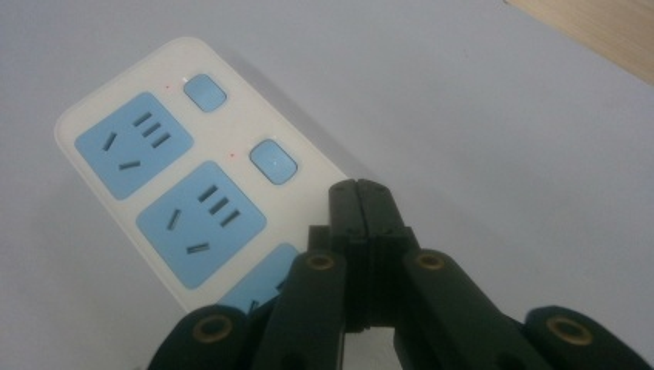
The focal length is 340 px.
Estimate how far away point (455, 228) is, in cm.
14.7
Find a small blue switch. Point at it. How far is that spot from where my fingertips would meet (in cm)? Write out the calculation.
Where the fingertips would meet: pixel (352, 204), depth ≈ 11.2 cm
Small blue switch: pixel (205, 93), depth ≈ 13.5 cm
Forward = object depth - fingertip depth = 13.5 - 11.2 = 2.3 cm
Right of the fingertips ≈ -5.7 cm
Down from the fingertips ≈ -4.3 cm
Distance = sqrt(forward^2 + right^2 + down^2) = sqrt(2.3^2 + (-5.7)^2 + (-4.3)^2) = 7.5 cm
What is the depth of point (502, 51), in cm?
17.9
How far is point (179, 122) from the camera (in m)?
0.13
